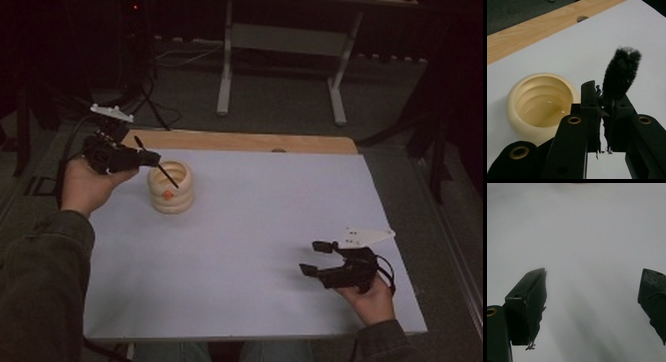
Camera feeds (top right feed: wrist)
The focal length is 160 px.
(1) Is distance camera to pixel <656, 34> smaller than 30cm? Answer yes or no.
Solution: No.
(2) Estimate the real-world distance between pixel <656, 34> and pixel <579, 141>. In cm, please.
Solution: Close to 53cm.
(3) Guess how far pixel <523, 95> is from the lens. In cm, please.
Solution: About 25cm.
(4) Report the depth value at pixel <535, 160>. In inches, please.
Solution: About 2in from the camera.
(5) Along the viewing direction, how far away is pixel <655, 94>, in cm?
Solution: Somewhere near 37cm.
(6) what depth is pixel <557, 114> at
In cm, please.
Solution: 31cm or so.
